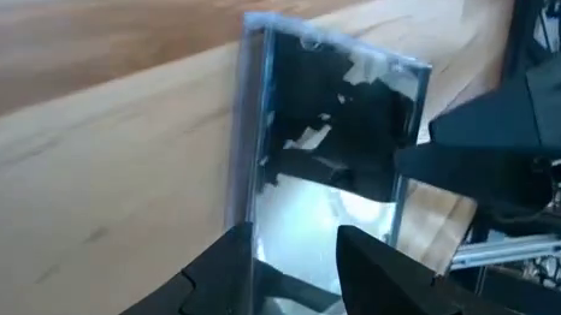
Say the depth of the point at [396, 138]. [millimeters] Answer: Somewhere near 185 millimeters.
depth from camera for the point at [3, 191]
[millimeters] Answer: The point at [3, 191] sits about 72 millimeters away.
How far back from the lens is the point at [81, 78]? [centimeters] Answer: 8.1 centimeters, roughly.
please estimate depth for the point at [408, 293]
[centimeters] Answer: Approximately 6.7 centimeters.
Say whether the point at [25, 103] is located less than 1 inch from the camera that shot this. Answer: Nope.
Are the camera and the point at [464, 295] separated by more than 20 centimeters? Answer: Nope.
